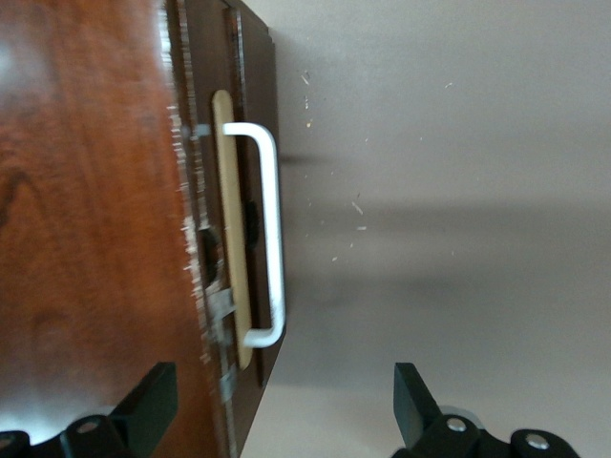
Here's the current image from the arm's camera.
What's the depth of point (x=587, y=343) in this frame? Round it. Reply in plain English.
The depth of point (x=587, y=343) is 41 cm.
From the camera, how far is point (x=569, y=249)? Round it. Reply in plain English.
Point (x=569, y=249) is at a depth of 39 cm.
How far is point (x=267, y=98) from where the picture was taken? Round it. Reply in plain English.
Point (x=267, y=98) sits 35 cm from the camera.
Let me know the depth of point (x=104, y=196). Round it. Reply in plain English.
The camera sees point (x=104, y=196) at a depth of 21 cm.
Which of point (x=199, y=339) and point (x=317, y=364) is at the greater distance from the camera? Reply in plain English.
In terms of distance to the camera, between point (x=199, y=339) and point (x=317, y=364) the larger belongs to point (x=317, y=364).
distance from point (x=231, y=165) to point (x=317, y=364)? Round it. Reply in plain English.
Straight-line distance, point (x=231, y=165) to point (x=317, y=364): 31 cm.
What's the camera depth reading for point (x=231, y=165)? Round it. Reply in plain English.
Point (x=231, y=165) appears at a camera distance of 24 cm.
